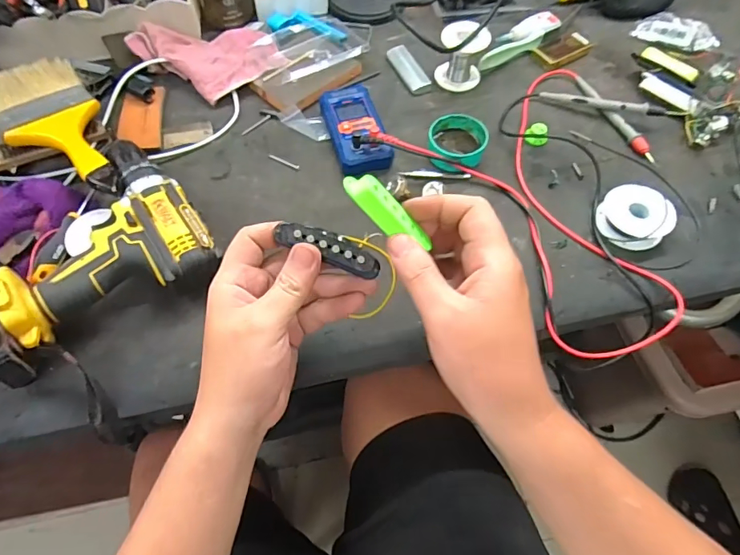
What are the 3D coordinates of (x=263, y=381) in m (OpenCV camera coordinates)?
(-0.072, 0.069, 0.296)

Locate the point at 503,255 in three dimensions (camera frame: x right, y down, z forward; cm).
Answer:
(8.2, -1.4, 29.2)

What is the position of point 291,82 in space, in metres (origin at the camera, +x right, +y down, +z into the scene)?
(-0.095, -0.232, 0.532)

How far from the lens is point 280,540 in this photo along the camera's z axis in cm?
53.8

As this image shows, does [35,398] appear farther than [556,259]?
No

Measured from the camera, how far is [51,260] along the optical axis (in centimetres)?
40.3

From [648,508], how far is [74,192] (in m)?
0.55

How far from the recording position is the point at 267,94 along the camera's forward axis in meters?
0.54

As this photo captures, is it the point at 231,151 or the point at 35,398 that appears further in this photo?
the point at 231,151

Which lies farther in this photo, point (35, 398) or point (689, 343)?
point (689, 343)

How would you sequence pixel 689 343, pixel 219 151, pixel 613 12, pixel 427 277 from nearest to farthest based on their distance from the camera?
1. pixel 427 277
2. pixel 219 151
3. pixel 613 12
4. pixel 689 343

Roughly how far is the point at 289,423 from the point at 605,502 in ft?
2.79

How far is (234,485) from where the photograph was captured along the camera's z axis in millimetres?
310

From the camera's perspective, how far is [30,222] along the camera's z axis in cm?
42.9

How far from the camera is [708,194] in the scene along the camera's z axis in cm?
49.3

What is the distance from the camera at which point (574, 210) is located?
0.48 m

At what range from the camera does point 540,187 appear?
1.611 feet

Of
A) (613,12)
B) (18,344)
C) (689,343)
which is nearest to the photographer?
(18,344)

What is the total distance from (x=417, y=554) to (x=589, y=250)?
0.34m

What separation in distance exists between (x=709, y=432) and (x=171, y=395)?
1235 millimetres

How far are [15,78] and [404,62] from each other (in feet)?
1.47

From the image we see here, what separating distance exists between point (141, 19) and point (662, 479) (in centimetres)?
139.3

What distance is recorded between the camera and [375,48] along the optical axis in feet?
1.97
